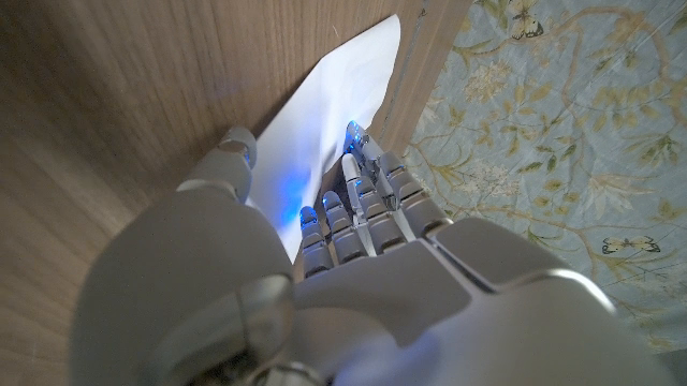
Comparing point column 605, row 223 with point column 602, row 69, the object at greater depth is point column 605, row 223.
Comparing point column 558, row 199 with point column 62, row 297, the object at greater depth is point column 558, row 199.
Comparing point column 229, row 77 with point column 505, row 103, the object at greater depth is point column 505, row 103.
The distance from the camera to point column 593, row 117 comes out to 0.445 m.
The 3D distance between point column 602, row 69 and point column 593, row 117 comes to 0.079 m.
Going straight from point column 229, row 77 to point column 505, row 103 covers 0.576 m.
The distance of point column 558, row 199 from point column 62, row 297 is about 0.775 m.
